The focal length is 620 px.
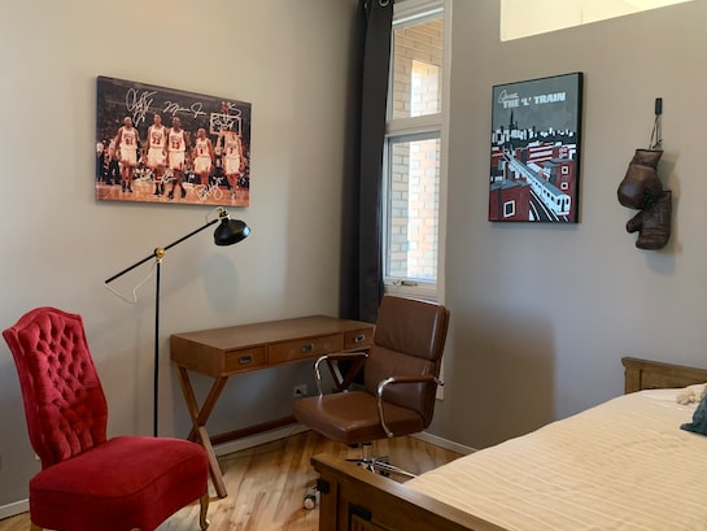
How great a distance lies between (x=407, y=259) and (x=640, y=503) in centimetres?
276

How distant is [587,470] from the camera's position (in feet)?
6.25

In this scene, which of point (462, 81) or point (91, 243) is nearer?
point (91, 243)

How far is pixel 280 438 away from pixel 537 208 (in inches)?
86.5

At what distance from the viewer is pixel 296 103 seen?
4044mm

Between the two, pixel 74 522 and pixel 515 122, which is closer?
pixel 74 522

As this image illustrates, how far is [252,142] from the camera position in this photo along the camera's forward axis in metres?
3.81

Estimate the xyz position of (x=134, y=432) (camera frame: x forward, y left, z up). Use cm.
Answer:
(336, 120, -91)

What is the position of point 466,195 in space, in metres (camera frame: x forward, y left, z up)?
(3.81, -0.69, 0.43)

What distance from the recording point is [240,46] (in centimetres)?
371

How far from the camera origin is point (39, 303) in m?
2.98

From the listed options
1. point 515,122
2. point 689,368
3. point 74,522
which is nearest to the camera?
point 74,522

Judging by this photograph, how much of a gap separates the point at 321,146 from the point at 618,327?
7.19ft

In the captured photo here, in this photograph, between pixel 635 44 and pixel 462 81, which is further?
pixel 462 81

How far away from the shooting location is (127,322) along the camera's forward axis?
3.30 m

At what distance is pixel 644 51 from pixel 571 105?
1.35 feet

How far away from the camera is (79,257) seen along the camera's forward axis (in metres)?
3.11

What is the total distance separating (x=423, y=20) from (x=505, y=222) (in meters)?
1.53

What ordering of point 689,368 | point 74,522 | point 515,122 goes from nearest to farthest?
1. point 74,522
2. point 689,368
3. point 515,122

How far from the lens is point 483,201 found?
3.73 meters

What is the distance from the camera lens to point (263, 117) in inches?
152

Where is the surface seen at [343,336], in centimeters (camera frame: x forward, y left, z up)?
(369, 6, -42)

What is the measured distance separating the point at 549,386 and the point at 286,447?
1676mm
